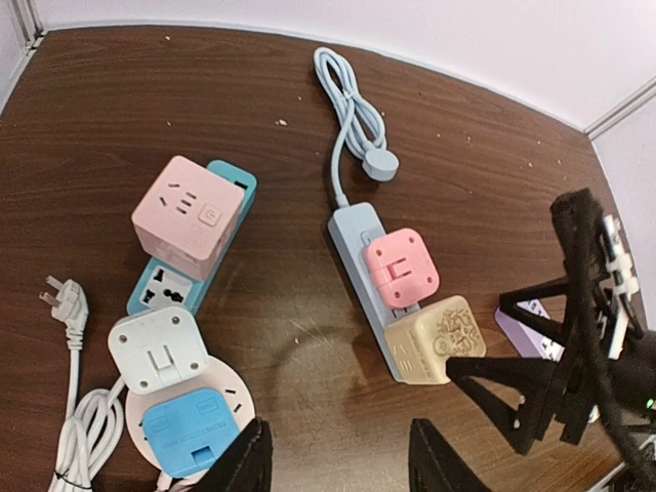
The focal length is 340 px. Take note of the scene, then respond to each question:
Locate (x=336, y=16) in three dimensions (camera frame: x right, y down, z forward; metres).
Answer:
(0.000, -0.351, 0.425)

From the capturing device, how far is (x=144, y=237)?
0.687 feet

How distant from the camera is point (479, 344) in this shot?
0.254 meters

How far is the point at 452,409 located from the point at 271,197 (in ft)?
0.939

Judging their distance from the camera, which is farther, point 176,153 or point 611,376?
point 176,153

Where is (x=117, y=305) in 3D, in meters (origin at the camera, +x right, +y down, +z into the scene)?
(-0.189, 0.043, 0.253)

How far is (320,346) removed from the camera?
301mm

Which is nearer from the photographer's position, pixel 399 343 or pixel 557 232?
pixel 557 232

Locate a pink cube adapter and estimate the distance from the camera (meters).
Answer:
[190,214], 0.208 meters

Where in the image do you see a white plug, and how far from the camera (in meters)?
(157, 350), 0.206 meters

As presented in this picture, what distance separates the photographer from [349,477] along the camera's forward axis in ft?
0.878

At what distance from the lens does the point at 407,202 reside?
387 mm

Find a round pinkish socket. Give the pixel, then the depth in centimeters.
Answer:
(231, 394), 23.7 centimeters

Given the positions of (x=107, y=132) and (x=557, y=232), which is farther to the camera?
(x=107, y=132)

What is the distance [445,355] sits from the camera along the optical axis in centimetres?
24.1

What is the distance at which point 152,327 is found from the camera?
0.669 ft

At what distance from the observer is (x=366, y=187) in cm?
37.5

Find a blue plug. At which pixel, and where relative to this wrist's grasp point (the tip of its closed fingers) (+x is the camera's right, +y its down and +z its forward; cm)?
(190,440), offset (-10.2, 7.4, 10.7)

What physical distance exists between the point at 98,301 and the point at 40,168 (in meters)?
0.166

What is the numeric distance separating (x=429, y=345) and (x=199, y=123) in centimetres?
31.5

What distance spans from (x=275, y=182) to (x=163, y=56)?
0.237 meters

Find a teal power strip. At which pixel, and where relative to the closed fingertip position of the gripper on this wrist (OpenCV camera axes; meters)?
(234, 171), offset (-0.094, -0.129, 0.202)
